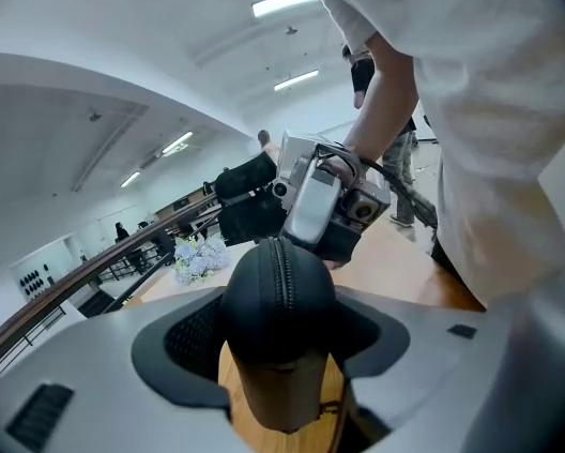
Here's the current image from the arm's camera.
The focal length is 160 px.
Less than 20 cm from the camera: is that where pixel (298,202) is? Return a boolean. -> True
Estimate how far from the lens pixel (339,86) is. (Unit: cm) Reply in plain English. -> In camera coordinates, pixel (339,86) has a depth of 367.8 cm.
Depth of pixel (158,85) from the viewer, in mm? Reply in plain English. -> The camera is separated from pixel (158,85) by 1019 mm.
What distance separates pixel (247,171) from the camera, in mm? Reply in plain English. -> From the lens, pixel (247,171) is about 745 mm away.
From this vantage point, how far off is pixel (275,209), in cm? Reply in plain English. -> The z-distance from the camera to pixel (275,209) is 79.8 cm.
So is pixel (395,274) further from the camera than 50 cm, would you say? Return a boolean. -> False
